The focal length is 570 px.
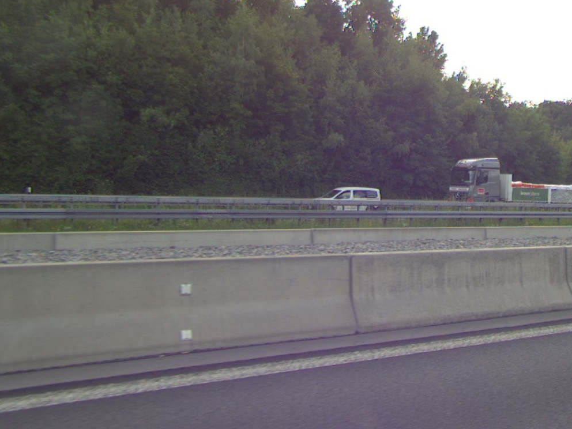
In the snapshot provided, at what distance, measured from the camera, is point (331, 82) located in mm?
44675

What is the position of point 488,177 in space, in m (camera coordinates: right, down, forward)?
(11.83, -2.10, 31.89)

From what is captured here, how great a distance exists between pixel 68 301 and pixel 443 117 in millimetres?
43750

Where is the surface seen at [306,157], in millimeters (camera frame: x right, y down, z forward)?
(1543, -3982, 41202)

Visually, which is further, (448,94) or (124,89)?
(448,94)

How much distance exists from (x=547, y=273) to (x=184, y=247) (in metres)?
5.09

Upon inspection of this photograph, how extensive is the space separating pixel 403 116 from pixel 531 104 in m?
18.8

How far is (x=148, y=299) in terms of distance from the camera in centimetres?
578

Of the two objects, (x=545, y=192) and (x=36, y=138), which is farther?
(x=36, y=138)

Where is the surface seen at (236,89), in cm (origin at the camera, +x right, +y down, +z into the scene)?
(-319, -813, 3931)

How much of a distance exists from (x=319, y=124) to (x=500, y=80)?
21.2 meters

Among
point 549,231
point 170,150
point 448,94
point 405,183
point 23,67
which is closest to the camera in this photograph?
point 549,231

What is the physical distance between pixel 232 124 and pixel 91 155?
30.1 ft

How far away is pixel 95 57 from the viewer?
124 feet

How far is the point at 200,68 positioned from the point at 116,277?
34923mm

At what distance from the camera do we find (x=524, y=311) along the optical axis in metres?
7.09

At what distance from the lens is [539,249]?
758cm

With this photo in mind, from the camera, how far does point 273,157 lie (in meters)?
40.9

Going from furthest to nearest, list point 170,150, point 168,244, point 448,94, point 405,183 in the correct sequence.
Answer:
point 448,94
point 405,183
point 170,150
point 168,244

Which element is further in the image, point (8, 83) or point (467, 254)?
point (8, 83)

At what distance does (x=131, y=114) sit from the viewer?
42028 mm

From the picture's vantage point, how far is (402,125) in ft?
145

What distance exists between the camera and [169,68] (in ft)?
130
